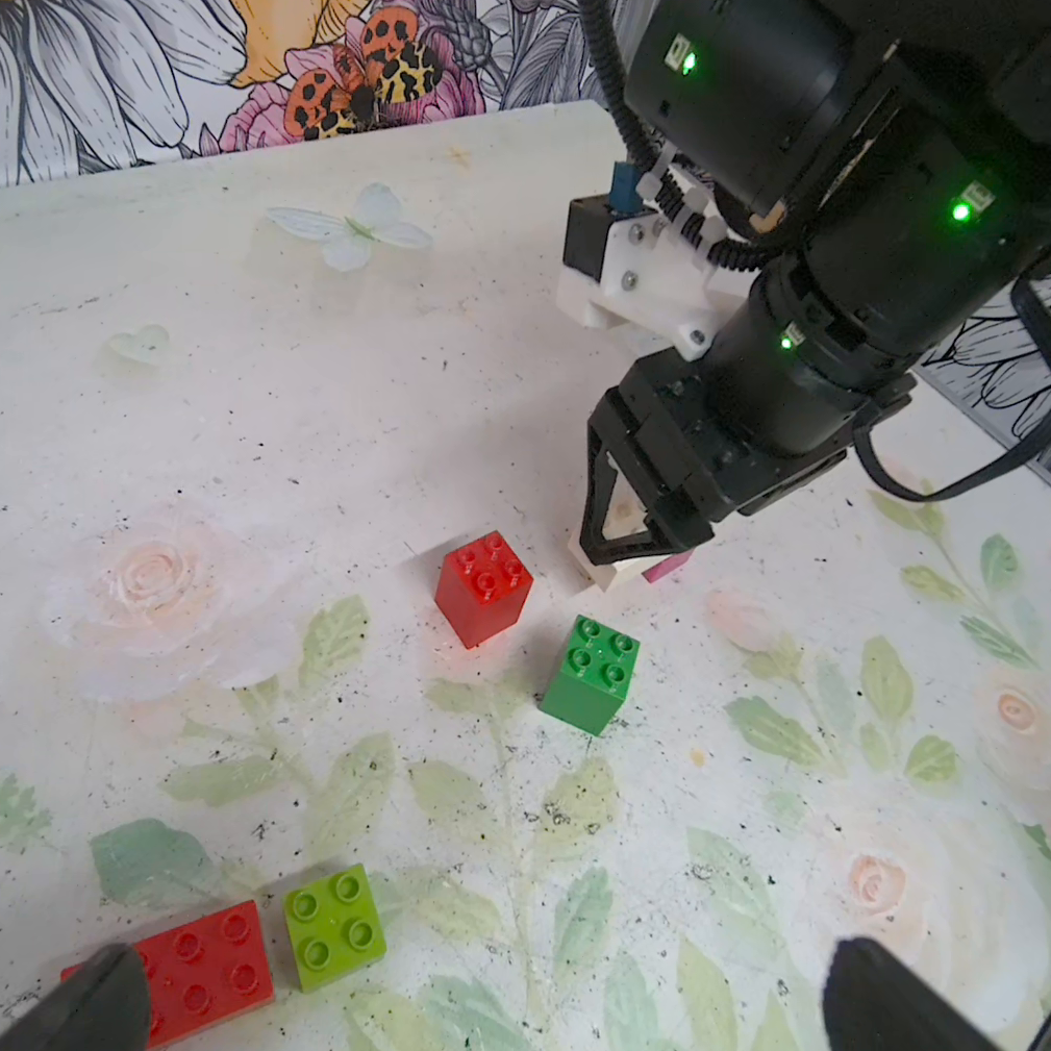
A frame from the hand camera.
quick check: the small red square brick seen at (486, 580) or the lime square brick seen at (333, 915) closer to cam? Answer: The lime square brick is closer to the camera.
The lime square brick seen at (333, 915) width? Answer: Just about 3.1 cm.
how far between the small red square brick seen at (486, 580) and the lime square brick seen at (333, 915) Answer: Just about 14.4 cm.
